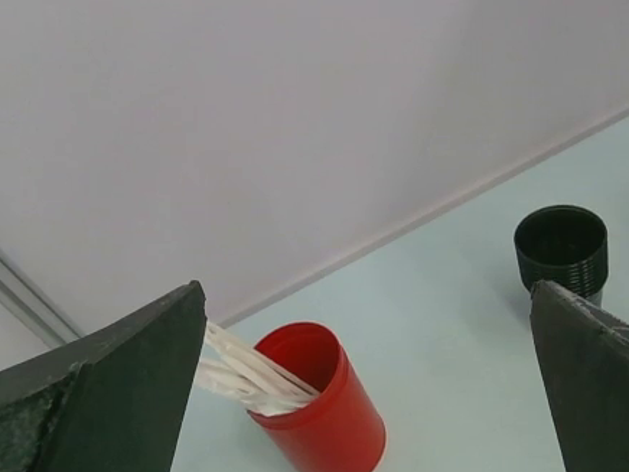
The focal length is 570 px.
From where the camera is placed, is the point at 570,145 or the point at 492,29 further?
the point at 570,145

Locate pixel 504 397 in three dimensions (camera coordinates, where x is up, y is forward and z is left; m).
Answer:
(-0.176, 0.598, -0.207)

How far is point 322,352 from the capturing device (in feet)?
1.950

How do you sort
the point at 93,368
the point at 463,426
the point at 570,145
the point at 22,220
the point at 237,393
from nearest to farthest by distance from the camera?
the point at 93,368 < the point at 237,393 < the point at 463,426 < the point at 22,220 < the point at 570,145

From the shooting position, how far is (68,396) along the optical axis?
87 millimetres

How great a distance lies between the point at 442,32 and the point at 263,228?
1.171 ft

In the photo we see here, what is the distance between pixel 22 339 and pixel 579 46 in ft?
2.846

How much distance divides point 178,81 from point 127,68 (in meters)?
0.054

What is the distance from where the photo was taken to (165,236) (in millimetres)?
759

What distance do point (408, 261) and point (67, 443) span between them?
735 mm

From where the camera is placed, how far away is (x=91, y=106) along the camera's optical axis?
2.119ft

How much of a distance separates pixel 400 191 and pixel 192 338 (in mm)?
715

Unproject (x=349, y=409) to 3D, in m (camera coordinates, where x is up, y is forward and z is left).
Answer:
(-0.165, 0.538, -0.034)

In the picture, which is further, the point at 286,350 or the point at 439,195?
the point at 439,195

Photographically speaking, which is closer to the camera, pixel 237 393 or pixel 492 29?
pixel 237 393

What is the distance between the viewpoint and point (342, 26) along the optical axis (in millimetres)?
677

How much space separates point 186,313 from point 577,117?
878 mm

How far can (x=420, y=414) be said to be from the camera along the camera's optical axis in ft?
2.045

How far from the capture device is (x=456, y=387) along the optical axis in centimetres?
63.1

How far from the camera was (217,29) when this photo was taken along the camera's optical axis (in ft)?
2.096

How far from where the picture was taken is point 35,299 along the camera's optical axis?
28.98 inches

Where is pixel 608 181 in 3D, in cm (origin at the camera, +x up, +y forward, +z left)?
(7.9, 76.8, -42.1)

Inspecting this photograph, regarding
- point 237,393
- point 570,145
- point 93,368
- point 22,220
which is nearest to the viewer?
point 93,368
